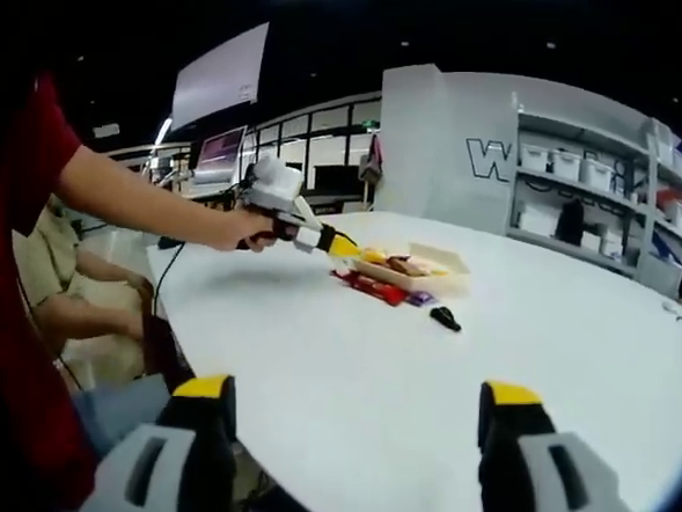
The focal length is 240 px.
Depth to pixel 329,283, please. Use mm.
~374 millimeters
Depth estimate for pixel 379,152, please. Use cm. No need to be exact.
~261 centimeters
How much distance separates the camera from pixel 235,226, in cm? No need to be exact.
~31 centimeters
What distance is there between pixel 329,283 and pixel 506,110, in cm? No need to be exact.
~286 centimeters
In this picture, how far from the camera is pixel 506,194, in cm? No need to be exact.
~96 centimeters
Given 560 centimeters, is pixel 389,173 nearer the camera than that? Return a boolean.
true
